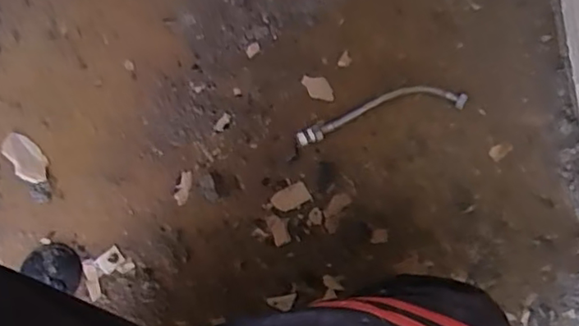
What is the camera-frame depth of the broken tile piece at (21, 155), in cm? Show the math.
Edge pixels: (9, 134), (44, 184)
Actual size across the view ≈ 8.6 cm
Size in pixels = √((44 - 9)² + (184 - 134)²) = 61 px
Focal length ≈ 580 px
Distance = focal length × actual size / size in pixels = 580 × 8.6 / 61 = 81.8 cm
